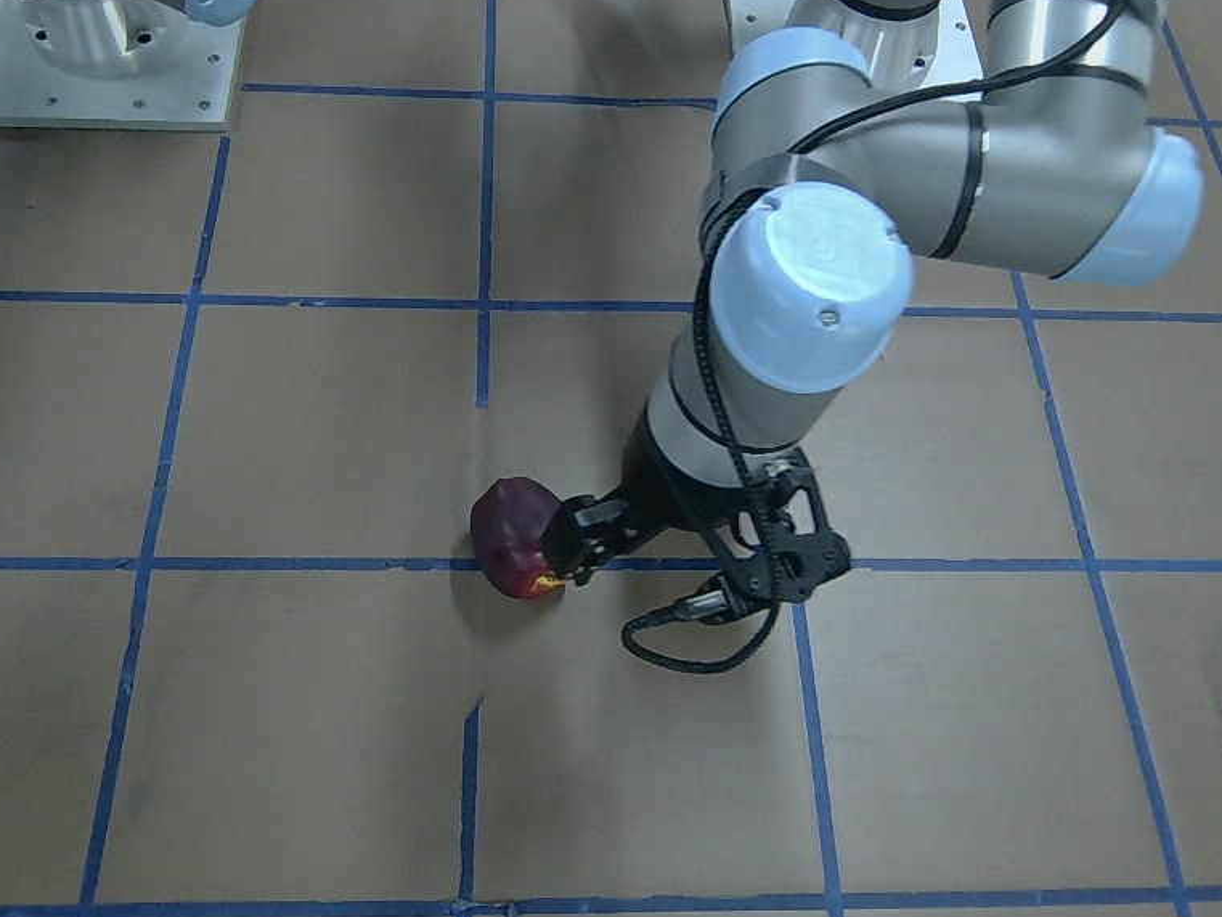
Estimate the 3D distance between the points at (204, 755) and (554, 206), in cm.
55.0
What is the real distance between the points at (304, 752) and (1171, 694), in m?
0.634
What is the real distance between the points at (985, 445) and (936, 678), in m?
0.208
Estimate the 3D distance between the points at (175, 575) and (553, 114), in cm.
55.6
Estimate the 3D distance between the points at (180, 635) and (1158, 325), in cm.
85.8
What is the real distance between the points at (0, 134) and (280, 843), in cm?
70.1
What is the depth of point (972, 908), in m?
0.748
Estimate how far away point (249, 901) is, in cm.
73.1
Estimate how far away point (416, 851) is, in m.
0.746
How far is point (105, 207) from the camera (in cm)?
100.2
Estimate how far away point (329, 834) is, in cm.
75.2
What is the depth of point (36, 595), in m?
0.827
